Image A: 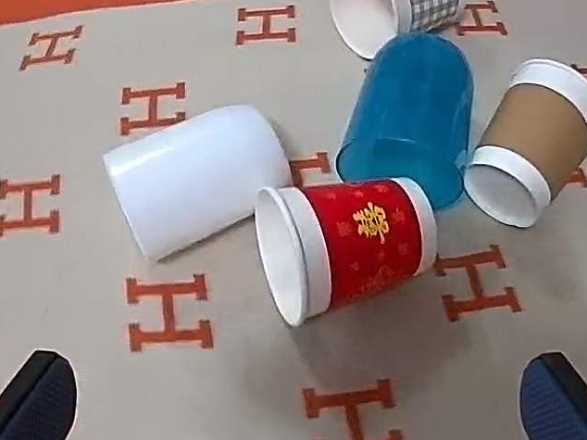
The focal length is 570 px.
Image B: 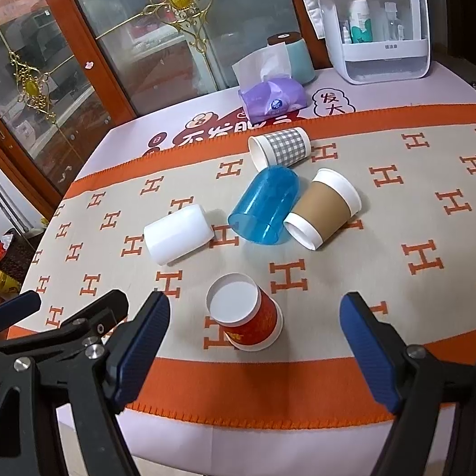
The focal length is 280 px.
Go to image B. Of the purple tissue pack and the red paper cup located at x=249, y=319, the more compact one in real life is the red paper cup.
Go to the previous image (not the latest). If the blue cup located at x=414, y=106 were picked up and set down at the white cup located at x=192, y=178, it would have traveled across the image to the left.
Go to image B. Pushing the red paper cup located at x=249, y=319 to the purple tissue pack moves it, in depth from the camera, farther
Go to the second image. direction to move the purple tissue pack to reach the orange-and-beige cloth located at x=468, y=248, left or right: right
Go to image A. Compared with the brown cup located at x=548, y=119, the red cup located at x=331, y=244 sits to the left in the photo.
